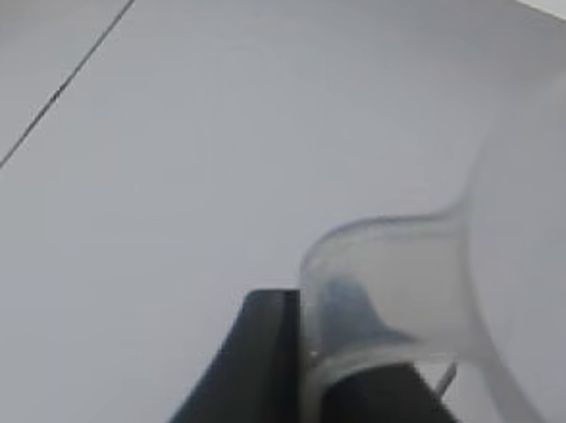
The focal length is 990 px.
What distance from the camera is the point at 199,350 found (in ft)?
1.702

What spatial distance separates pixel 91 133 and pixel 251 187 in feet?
0.351

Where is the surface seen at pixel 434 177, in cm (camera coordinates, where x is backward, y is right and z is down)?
(-50.3, 7.7, -1.7)

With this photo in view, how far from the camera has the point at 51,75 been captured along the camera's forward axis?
0.594m

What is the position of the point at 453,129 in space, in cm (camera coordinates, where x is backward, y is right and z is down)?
(-50.5, 8.7, -4.2)

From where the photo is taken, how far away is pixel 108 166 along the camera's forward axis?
566mm

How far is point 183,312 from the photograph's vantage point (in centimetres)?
52.8

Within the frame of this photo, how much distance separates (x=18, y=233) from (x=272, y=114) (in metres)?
0.161

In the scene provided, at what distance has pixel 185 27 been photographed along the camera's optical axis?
0.573 meters

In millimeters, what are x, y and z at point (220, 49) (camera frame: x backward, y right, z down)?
(-562, -36, -93)

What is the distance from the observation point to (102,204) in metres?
0.560

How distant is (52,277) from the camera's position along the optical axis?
0.558 m

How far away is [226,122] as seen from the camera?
549 millimetres

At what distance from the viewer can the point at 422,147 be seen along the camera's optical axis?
1.662 feet
